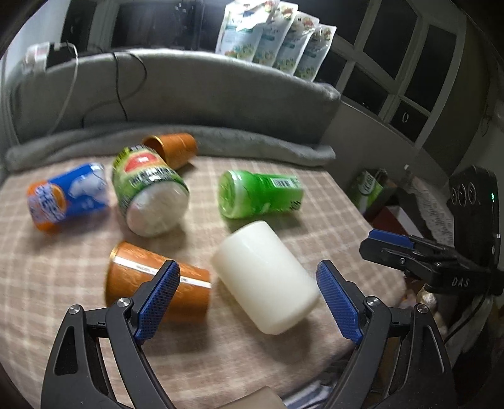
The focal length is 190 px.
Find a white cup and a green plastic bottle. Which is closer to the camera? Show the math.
White cup: pixel (270, 284), depth ≈ 15.0 cm
Green plastic bottle: pixel (245, 193), depth ≈ 23.9 cm
Comparison: 15.0 < 23.9
Answer: white cup
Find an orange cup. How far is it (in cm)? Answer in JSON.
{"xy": [175, 148], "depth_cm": 27.4}
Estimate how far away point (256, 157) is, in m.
0.411
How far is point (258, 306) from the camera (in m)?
0.151
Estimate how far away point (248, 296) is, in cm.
15.6
